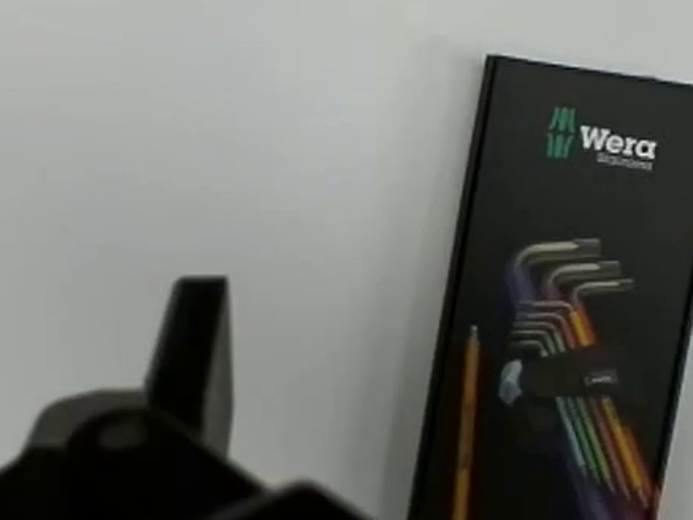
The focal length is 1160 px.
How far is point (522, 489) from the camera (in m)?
0.469
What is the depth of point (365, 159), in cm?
50.1
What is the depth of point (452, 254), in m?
0.469
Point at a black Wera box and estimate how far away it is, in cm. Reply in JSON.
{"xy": [597, 143], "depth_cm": 45.8}
